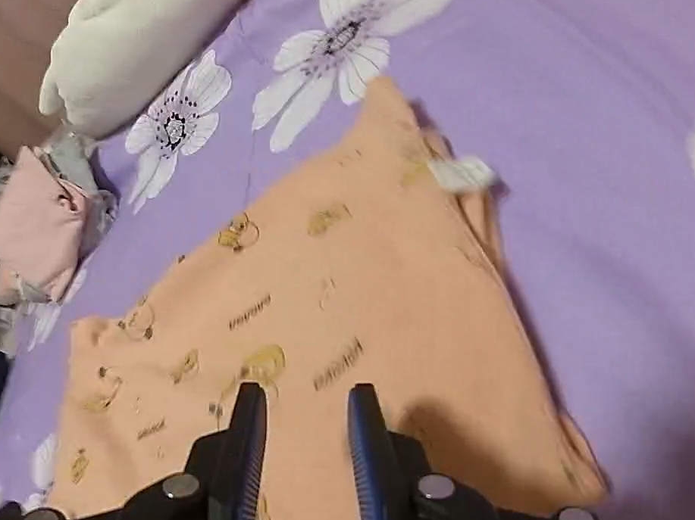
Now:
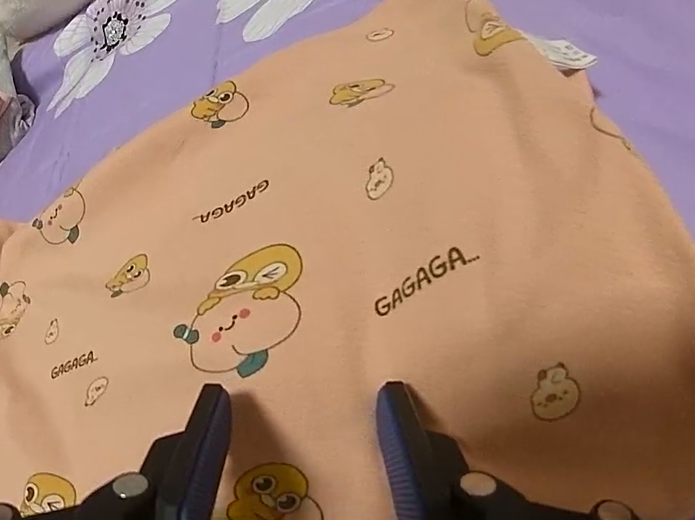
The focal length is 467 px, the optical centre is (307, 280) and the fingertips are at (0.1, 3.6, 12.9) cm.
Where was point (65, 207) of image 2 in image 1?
[140, 314]
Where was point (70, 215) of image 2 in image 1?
[144, 319]
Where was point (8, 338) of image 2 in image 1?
[107, 410]
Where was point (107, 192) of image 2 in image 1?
[168, 303]
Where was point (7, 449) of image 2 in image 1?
[105, 490]
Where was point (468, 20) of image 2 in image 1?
[400, 153]
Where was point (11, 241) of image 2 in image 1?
[104, 335]
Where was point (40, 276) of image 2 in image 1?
[127, 364]
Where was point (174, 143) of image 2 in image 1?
[210, 265]
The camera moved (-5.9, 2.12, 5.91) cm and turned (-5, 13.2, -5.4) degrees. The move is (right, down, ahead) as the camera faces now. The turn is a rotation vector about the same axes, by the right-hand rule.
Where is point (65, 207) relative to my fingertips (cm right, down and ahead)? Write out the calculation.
Match in image 1: (140, 314)
Lens distortion: too large to triangulate
Estimated depth: about 21.8 cm
Right of the camera: about -12.7 cm
Down from the camera: about -3.8 cm
Offset = (right, down, depth) - fingertips = (-12.7, -3.8, 21.8) - (0.1, 3.6, 12.9) = (-12.8, -7.4, 8.9) cm
Between the fingers? no
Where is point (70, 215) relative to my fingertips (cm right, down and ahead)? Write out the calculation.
Match in image 1: (144, 319)
Lens distortion: too large to triangulate
Estimated depth: about 21.6 cm
Right of the camera: about -12.2 cm
Down from the camera: about -3.4 cm
Offset = (right, down, depth) - fingertips = (-12.2, -3.4, 21.6) - (0.1, 3.6, 12.9) = (-12.3, -7.0, 8.7) cm
Between the fingers? no
